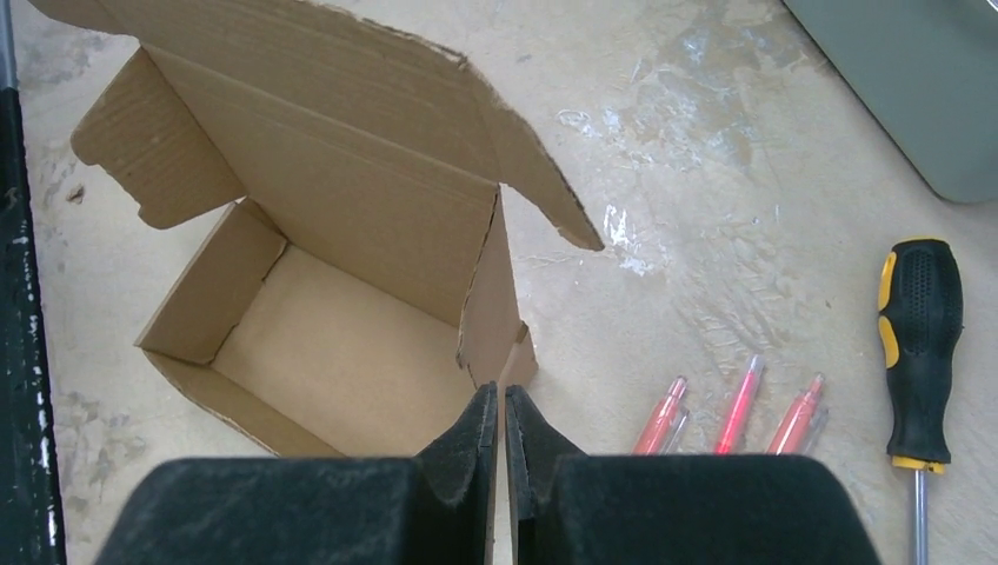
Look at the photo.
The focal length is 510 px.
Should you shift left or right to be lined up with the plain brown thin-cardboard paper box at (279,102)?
left

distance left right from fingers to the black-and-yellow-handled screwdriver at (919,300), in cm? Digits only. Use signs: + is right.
+17.8

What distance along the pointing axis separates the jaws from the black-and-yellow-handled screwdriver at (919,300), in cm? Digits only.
6.2

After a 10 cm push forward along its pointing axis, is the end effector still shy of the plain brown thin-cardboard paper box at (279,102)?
No

